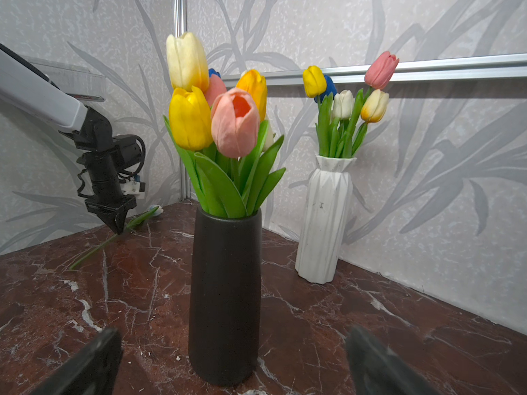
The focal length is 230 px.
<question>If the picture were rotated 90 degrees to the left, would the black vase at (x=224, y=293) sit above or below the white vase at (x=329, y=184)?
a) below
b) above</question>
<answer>a) below</answer>
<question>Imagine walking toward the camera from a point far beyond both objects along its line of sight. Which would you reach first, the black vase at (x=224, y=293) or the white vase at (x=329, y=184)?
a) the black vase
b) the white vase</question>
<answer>b) the white vase</answer>
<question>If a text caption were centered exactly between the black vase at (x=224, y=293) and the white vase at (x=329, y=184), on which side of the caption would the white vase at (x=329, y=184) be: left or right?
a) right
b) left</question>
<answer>a) right</answer>
